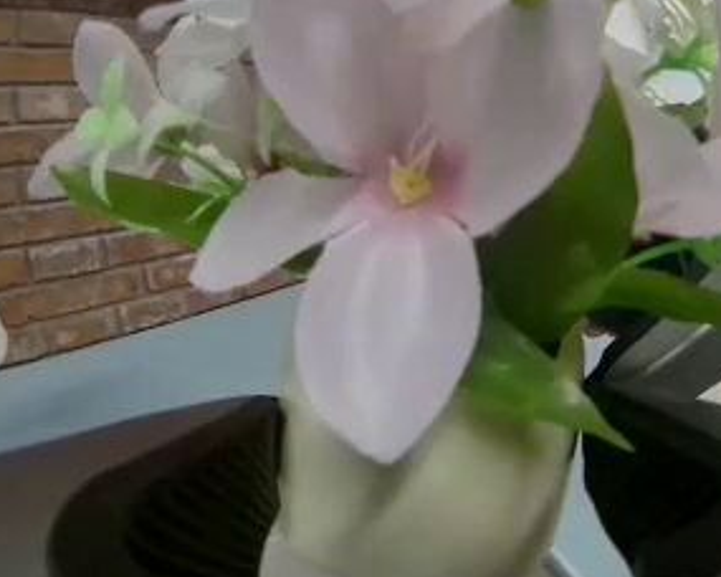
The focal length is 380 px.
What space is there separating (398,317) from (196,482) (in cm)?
5.7

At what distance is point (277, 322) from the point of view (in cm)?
67.7

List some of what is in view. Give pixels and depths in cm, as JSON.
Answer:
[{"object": "pot", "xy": [406, 509], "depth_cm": 9.4}]

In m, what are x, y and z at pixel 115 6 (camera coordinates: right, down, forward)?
(-0.396, -0.409, 0.443)

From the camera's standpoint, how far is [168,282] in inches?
24.86

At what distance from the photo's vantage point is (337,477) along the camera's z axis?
0.328 ft

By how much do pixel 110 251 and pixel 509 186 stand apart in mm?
648

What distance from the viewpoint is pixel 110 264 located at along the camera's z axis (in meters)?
0.56

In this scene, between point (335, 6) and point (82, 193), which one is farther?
point (82, 193)

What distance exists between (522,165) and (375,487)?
0.277ft

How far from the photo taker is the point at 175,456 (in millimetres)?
75

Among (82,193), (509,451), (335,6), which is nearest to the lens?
(335,6)

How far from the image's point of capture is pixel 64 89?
1.465 feet

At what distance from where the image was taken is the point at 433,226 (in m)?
0.07

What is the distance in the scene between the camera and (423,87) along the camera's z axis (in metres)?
0.07

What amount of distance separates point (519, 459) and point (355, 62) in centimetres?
10.2

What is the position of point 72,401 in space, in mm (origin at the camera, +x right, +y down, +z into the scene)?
(-376, 159, 453)

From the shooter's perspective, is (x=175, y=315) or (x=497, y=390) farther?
(x=175, y=315)
